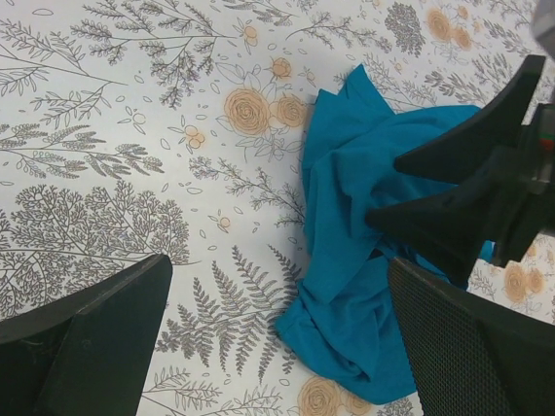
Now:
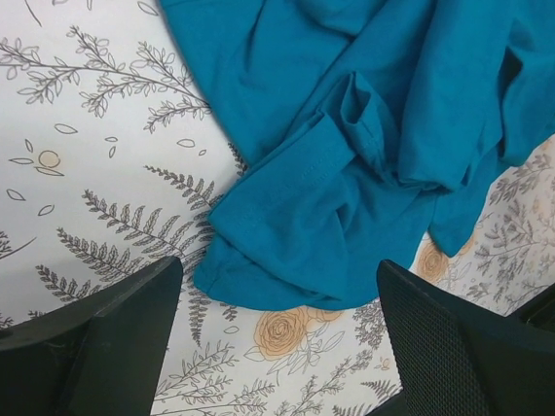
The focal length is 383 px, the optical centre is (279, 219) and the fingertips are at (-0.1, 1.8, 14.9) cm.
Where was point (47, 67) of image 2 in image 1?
[241, 180]
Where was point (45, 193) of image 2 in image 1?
[215, 239]
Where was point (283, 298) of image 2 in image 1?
[328, 366]
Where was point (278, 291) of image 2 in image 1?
[326, 357]
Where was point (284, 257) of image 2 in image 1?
[335, 330]
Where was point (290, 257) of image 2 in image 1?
[339, 332]
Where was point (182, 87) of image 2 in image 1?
[299, 210]
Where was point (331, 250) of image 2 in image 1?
[368, 339]
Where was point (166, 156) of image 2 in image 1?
[280, 243]
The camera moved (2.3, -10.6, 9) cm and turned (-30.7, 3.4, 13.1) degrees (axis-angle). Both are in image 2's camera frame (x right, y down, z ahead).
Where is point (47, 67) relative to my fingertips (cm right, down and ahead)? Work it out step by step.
In image 1: (241, 180)
Lens distortion: small
With the camera's turn undone = (241, 180) rotated by (30.7, -3.4, -13.1) degrees = (169, -47)
Shift in x = 169 − 47 = 122 px
Pixels from centre = 169 − 279 = -110 px
Depth = (focal length × move right − pixels from centre × move ahead) / shift = (383 × 2.3 − (-110) × 9) / 122 = (880.9 − (-990)) / 122 = 1870.9 / 122 = 15.3 cm
Right of the camera ≈ -9.4 cm
Down from the camera ≈ -6.2 cm
From the fingertips = (right, down, depth) − fingertips = (-9.4, -6.2, 15.3) − (-0.1, 1.8, 14.9) = (-9.3, -8.0, 0.4) cm
Would closing now pinch that exact spot? no
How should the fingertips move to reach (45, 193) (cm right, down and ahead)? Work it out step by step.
In image 1: (215, 239)
Lens distortion: small
With the camera's turn undone = (215, 239) rotated by (30.7, -3.4, -13.1) degrees = (163, 39)
Shift in y = 39 − 193 = -154 px
Pixels from centre = 39 − 219 = -180 px
Depth = (focal length × move down − pixels from centre × move ahead) / shift = (383 × (-10.6) − (-180) × 9) / (-154) = (-4059.8 − (-1620)) / (-154) = -2439.8 / (-154) = 15.8 cm
Right of the camera = (x − centre x) × depth / focal length = (45 − 279) × 15.8 / 383 = -9.7 cm
Down from the camera = (y − centre y) × depth / focal length = (193 − 219) × 15.8 / 383 = -1.1 cm
From the fingertips = (right, down, depth) − fingertips = (-9.7, -1.1, 15.8) − (-0.1, 1.8, 14.9) = (-9.6, -2.9, 0.9) cm
Would closing now pinch that exact spot? no
